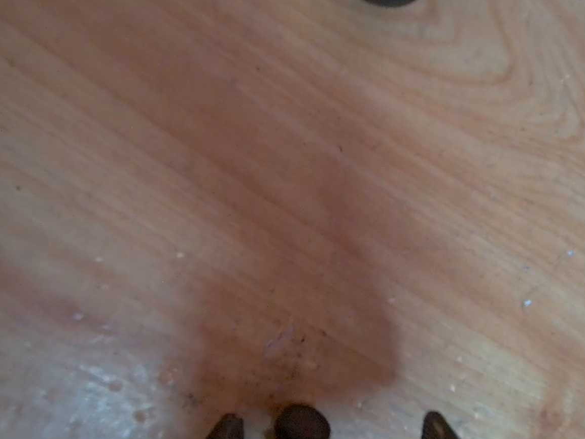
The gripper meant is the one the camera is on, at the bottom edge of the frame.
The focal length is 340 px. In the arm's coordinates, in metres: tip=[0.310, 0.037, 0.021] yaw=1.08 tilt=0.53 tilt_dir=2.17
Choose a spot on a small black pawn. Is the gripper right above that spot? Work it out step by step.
Small black pawn: at (302, 429)
Spot straight below the gripper: (329, 428)
Error right in the picture ≈ -0.008 m
Error up in the picture ≈ 0.002 m
Picture right, in the arm's axes = (cos(yaw), sin(yaw)) = (cos(1.08), sin(1.08)) = (0.471, 0.882)
Picture up, in the arm's axes = (-sin(yaw), cos(yaw)) = (-0.882, 0.471)
Move = error right * picture right + error up * picture up = -0.008 * (0.471, 0.882) + 0.002 * (-0.882, 0.471) = (-0.006, -0.006) m
New position = tip + move = (0.310, 0.037) + (-0.006, -0.006) = (0.304, 0.031) m
Length of the move = sqrt((-0.006)^2 + (-0.006)^2) = 0.008 m
Lined up (within 0.02 m)? 0.008 < 0.02, so yes
